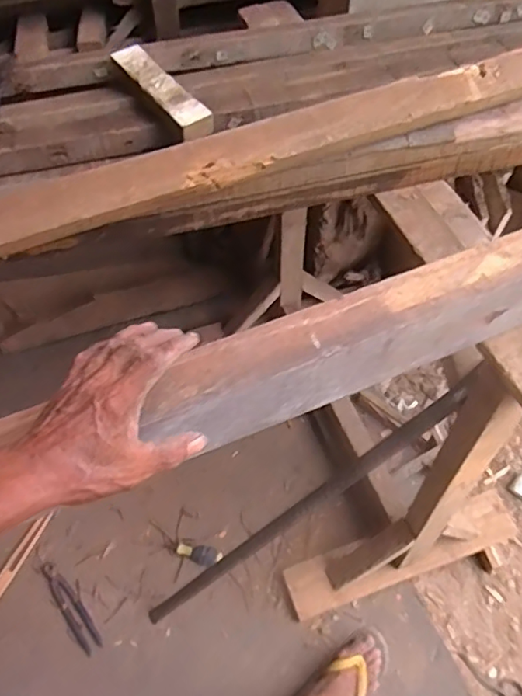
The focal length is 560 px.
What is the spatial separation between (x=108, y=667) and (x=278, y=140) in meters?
1.079

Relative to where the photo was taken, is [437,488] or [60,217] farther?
[437,488]

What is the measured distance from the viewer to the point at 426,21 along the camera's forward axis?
2.798 feet

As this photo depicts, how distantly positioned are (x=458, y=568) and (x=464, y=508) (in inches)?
5.59

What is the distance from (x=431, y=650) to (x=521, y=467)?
19.97 inches

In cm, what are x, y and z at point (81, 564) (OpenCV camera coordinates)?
(-40.2, 48.5, 124.9)

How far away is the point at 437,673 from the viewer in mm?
1180

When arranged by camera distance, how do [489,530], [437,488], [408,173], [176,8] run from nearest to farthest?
1. [408,173]
2. [437,488]
3. [176,8]
4. [489,530]

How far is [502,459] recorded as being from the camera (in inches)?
56.15

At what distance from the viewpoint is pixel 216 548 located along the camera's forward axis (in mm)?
1270

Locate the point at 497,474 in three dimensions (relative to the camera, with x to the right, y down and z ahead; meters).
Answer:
(0.601, 0.321, 1.415)

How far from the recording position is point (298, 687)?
1.144 metres

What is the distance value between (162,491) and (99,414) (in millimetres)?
969

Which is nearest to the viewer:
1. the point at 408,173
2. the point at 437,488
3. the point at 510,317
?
the point at 510,317

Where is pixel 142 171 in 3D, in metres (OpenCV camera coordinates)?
(-0.142, -0.212, 0.670)

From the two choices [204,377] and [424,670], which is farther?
[424,670]

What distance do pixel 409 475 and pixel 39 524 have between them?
0.858m

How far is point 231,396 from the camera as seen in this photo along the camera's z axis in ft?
1.684

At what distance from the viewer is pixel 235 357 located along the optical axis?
1.704ft

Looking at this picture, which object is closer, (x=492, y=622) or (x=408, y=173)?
(x=408, y=173)

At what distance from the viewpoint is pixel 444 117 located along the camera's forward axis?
718 mm

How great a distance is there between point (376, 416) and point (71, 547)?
2.633ft

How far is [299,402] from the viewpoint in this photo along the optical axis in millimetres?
581
